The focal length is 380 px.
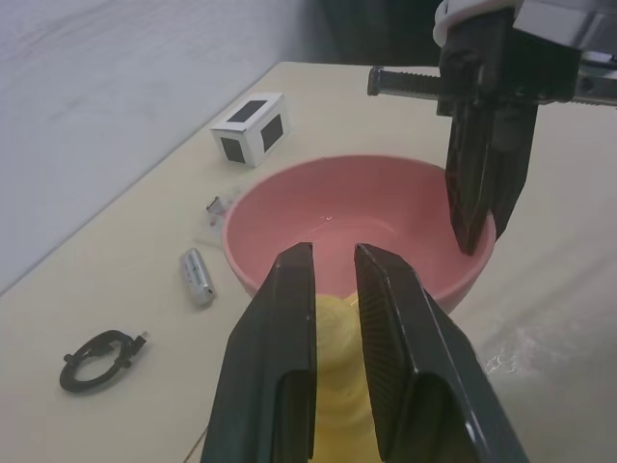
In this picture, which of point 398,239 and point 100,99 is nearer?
point 398,239

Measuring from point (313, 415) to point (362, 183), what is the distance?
0.686 feet

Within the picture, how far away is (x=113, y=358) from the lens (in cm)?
35.5

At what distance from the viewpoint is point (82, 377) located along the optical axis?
0.35m

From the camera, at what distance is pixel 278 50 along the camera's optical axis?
0.83m

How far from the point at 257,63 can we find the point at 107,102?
0.35 metres

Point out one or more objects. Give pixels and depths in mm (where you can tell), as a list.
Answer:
- silver cylinder (198, 276): 383 mm
- coiled black cable (97, 359)

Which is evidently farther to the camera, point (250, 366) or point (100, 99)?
point (100, 99)

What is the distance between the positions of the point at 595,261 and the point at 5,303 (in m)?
0.65

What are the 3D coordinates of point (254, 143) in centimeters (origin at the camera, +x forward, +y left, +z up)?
(53.3, 7.4, 12.6)

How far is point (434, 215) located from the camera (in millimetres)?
227

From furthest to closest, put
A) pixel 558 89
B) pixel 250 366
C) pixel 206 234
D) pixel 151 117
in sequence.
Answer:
1. pixel 151 117
2. pixel 206 234
3. pixel 558 89
4. pixel 250 366

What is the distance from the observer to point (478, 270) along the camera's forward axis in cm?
16.7

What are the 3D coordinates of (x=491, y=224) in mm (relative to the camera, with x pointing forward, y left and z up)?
(184, -90, 4)

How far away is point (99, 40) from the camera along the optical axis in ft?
1.74

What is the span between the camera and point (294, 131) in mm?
602

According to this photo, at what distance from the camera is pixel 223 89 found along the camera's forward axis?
732 millimetres

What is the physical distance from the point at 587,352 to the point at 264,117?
17.90 inches
